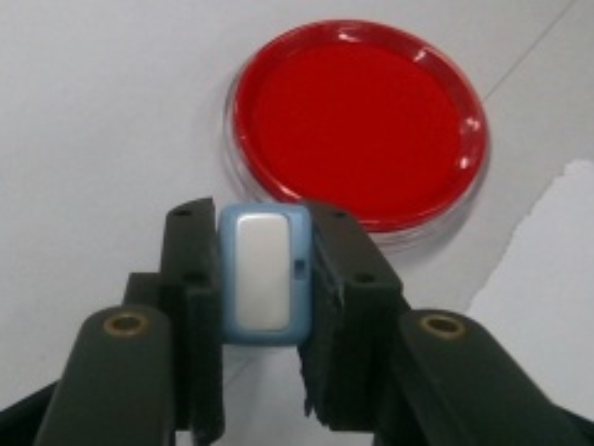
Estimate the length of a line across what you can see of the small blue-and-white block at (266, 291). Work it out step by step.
Real size ≈ 2.7 cm
Endpoints: (266, 204), (266, 345)
Size in pixels = 345 - 204 = 141 px
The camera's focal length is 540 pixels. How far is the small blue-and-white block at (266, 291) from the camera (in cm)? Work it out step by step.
Depth = focal length · real size / size in pixels = 540 · 2.7 / 141 = 10.3 cm
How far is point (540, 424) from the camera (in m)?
0.061
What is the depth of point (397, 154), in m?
0.157
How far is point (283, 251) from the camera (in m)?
0.103
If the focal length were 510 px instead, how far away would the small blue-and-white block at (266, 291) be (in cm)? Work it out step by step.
Depth = focal length · real size / size in pixels = 510 · 2.7 / 141 = 9.8 cm
